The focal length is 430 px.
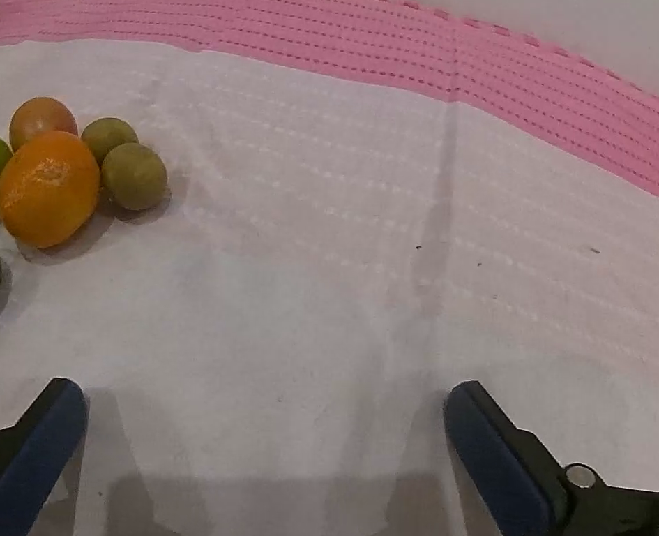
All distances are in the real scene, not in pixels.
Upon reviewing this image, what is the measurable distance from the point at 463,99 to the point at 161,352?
19.3 centimetres

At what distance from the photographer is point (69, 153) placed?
11.5cm

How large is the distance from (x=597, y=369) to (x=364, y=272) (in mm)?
93

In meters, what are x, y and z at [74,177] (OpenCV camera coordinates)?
(-0.079, -0.028, 0.115)

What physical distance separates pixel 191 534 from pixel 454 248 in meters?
0.123

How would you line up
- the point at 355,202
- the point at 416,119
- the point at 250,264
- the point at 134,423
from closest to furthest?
the point at 134,423 → the point at 250,264 → the point at 355,202 → the point at 416,119

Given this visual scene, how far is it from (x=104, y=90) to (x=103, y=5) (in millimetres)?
156

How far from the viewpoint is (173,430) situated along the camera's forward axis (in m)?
0.103

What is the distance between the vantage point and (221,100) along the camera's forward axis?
0.614ft

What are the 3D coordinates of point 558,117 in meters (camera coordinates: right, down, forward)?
(0.140, -0.087, 0.221)

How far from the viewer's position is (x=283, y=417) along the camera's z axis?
4.30 inches

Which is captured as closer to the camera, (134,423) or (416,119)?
(134,423)

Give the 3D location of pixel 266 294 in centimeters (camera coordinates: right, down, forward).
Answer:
(-1.9, 0.8, 13.0)

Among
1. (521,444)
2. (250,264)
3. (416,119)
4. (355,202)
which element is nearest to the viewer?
(521,444)

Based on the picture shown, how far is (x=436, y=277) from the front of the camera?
14.2 cm

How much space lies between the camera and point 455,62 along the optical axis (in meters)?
0.237

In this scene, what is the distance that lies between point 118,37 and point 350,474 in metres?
0.274

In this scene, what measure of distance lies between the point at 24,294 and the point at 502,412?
0.147m

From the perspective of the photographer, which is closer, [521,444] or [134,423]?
[521,444]

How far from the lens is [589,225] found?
6.74 inches

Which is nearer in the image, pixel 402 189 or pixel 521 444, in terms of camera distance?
pixel 521 444

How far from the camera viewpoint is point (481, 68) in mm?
238

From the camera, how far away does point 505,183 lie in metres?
0.177
